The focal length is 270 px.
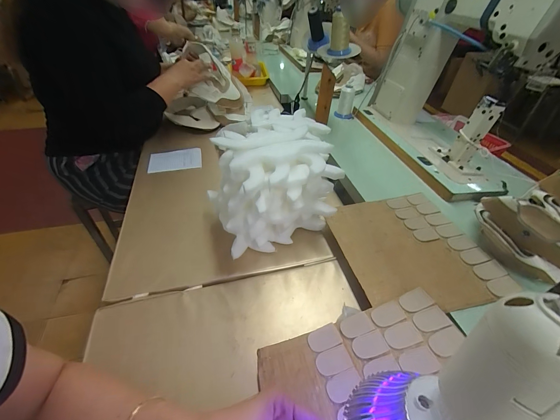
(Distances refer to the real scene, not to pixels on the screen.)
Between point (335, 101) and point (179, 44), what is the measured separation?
100.4 centimetres

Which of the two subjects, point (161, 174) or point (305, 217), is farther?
point (161, 174)

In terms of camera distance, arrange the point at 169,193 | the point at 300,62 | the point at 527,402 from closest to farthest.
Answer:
the point at 527,402
the point at 169,193
the point at 300,62

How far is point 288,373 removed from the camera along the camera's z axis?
0.372 meters

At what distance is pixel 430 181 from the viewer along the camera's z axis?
2.253 feet

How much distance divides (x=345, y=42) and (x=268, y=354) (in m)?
0.796

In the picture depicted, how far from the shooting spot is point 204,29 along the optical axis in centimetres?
165.3

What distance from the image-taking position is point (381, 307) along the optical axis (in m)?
0.423

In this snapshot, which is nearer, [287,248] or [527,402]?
[527,402]

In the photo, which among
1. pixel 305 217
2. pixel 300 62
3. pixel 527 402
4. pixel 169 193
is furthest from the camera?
pixel 300 62

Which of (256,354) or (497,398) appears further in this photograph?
(256,354)

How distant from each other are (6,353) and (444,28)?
106.4 centimetres

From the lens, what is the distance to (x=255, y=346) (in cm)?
41.4

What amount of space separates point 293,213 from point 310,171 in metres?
0.085

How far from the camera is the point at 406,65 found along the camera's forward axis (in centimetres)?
84.5

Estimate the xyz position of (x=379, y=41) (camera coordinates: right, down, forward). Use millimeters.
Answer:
(472, -796, 1259)

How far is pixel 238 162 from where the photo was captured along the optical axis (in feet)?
1.584

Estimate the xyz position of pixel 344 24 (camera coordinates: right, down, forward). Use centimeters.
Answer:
(17.2, -49.2, 70.5)

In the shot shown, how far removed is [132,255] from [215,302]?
9.40 inches

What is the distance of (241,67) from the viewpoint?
1197 mm

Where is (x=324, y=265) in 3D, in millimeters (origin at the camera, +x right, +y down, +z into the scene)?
(90, 112, 535)

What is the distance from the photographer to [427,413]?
0.129 meters

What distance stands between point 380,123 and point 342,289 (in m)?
0.639
